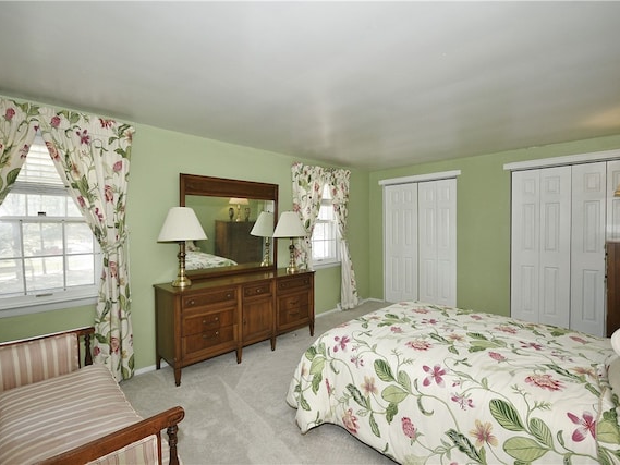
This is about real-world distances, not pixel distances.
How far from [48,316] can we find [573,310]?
5303 millimetres

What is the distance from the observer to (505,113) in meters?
2.52

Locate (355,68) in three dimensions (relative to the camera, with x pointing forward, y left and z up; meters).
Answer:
(1.81, -0.28, 0.99)

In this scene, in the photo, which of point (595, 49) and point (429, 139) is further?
point (429, 139)

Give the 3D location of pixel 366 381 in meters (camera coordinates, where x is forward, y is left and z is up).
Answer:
(1.83, -0.35, -0.91)

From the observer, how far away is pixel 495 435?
1.35m

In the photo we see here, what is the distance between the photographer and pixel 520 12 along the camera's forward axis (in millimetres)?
1307

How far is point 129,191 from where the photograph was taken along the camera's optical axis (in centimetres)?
291

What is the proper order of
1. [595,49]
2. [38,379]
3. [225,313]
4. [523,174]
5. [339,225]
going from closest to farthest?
[595,49], [38,379], [225,313], [523,174], [339,225]

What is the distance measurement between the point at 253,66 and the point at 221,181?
1.83 m

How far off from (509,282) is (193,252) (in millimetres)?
3939

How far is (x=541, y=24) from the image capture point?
138 centimetres

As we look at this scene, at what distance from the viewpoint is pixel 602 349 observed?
1.73 metres

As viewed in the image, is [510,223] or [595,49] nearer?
[595,49]

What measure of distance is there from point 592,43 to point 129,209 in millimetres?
3529

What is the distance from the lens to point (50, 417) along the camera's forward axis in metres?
1.51

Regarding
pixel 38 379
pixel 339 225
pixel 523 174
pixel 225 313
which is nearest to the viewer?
pixel 38 379

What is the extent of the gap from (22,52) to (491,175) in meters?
4.62

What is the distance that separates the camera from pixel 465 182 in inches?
166

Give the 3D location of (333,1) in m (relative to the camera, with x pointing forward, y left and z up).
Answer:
(1.28, -0.10, 0.98)

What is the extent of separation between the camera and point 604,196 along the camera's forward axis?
3224 mm

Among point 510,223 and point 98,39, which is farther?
point 510,223

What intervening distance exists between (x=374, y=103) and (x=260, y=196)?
1.93 meters
